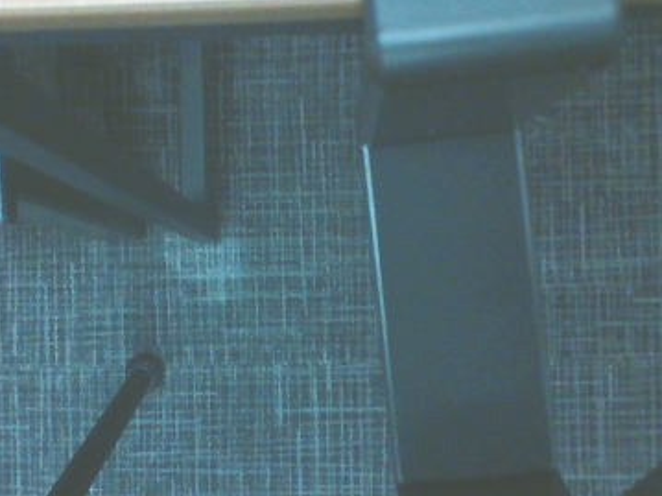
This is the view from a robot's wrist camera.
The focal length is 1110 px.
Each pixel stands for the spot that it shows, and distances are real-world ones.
### How far off is pixel <172, 94> from pixel <281, 325>? Tell me briefly.
My estimate is 0.215m.

### Tell me the distance from the viewpoint to pixel <611, 163>. Tell me briefly.
It's roughly 0.933m from the lens.

### Let me know the depth of pixel <570, 397>. Tell me briefly.
That's 0.924m.

### What's the z-distance of pixel <172, 94> from the camera? Tell me briefly.
About 0.943m.

### Find the distance between pixel <11, 437> and the camera. Tell me briefly.
That's 0.926m.

### what is distance of pixel <281, 325> to the camera
Tell me briefly.
Roughly 0.926m.

